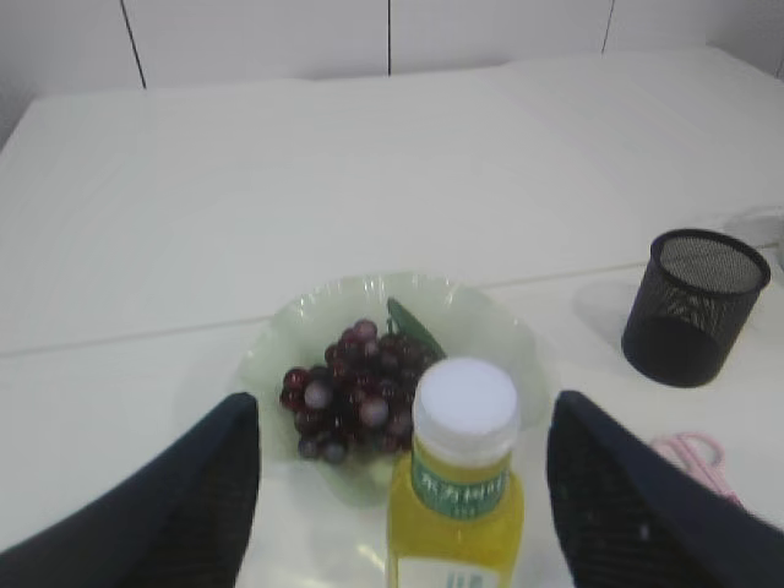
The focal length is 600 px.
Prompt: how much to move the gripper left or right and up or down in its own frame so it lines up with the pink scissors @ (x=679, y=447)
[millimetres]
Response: 204 right; 203 down

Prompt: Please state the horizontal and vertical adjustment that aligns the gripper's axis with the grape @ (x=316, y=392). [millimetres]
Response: 52 left; 135 down

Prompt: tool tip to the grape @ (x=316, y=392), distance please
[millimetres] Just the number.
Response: 271

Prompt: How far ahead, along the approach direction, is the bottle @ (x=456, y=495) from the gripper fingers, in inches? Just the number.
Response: 3.2

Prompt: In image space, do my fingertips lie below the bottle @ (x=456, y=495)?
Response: no

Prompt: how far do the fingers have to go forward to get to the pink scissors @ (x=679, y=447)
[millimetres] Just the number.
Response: 266

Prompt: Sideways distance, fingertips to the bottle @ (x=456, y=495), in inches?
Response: 0.8 right

